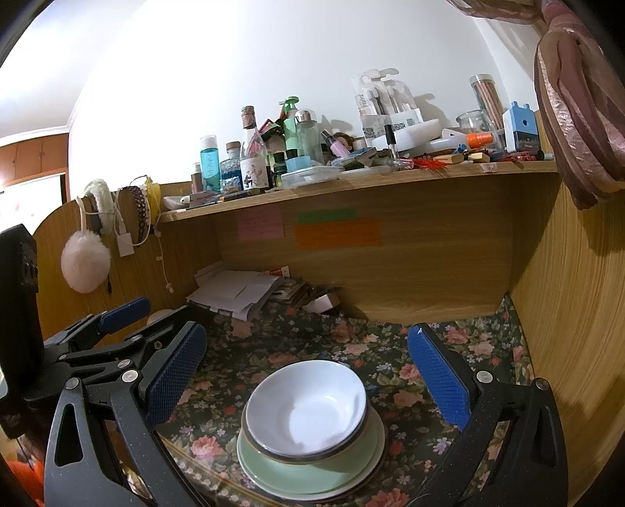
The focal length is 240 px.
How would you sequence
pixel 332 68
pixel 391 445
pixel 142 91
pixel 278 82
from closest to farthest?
1. pixel 391 445
2. pixel 332 68
3. pixel 278 82
4. pixel 142 91

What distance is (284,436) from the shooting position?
0.784 ft

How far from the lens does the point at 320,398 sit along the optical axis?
29.0cm

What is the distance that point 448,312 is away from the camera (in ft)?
1.611

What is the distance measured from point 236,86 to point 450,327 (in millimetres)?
849

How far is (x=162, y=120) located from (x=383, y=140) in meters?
0.835

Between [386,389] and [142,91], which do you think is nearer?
[386,389]

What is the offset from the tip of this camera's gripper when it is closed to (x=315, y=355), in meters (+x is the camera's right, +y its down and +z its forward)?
(0.018, 0.168, 0.350)

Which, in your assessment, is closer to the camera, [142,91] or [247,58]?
[247,58]

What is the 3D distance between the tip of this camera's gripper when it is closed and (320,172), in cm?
21.7

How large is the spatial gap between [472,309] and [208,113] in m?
0.906

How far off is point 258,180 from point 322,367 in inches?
12.06

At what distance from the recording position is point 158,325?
4.73 inches

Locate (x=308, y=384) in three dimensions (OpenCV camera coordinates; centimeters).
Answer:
(0.4, 17.5, 30.3)

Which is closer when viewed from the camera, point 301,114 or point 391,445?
point 391,445

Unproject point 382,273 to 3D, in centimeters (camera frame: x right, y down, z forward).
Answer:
(17.6, 3.5, 53.3)

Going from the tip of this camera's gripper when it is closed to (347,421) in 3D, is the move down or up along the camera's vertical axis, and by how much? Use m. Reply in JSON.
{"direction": "down", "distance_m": 0.162}

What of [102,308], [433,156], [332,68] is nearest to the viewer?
[433,156]

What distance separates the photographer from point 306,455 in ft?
0.589

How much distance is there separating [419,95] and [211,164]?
494mm

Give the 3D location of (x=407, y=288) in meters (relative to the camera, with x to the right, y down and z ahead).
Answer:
(0.234, 0.069, 0.518)

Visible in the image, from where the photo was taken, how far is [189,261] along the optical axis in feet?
1.935

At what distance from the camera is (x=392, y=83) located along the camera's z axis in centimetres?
36.2

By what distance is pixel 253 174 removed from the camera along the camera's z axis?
37.9 centimetres

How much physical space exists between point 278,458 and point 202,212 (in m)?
0.401

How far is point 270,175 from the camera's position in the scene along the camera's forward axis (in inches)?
15.55

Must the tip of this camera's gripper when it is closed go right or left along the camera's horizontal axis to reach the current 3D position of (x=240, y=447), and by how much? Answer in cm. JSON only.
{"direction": "left", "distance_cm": 8.6}
